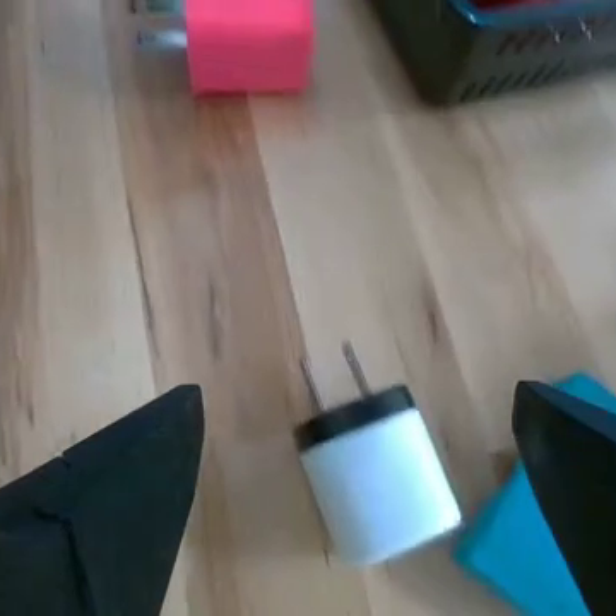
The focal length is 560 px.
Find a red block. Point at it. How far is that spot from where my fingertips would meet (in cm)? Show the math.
Where the fingertips would meet: pixel (370, 404), depth ≈ 10.9 cm
Red block: pixel (250, 35), depth ≈ 16.5 cm
Ahead = object depth - fingertip depth = 16.5 - 10.9 = 5.6 cm
Right of the fingertips ≈ -3.0 cm
Down from the fingertips ≈ -10.1 cm
Total distance = √(ahead² + right² + down²) = √(5.6² + (-3.0)² + (-10.1)²) = 11.9 cm
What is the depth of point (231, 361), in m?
0.159
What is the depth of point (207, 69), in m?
0.174
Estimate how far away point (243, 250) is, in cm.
17.1
